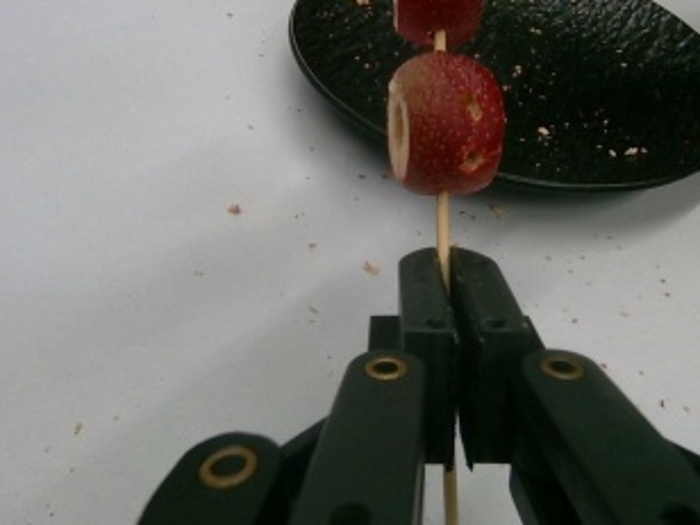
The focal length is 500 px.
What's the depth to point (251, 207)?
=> 18.3cm
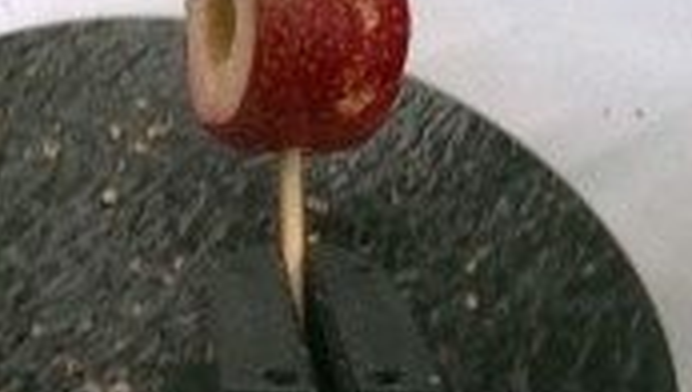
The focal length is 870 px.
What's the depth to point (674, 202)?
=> 31.9cm
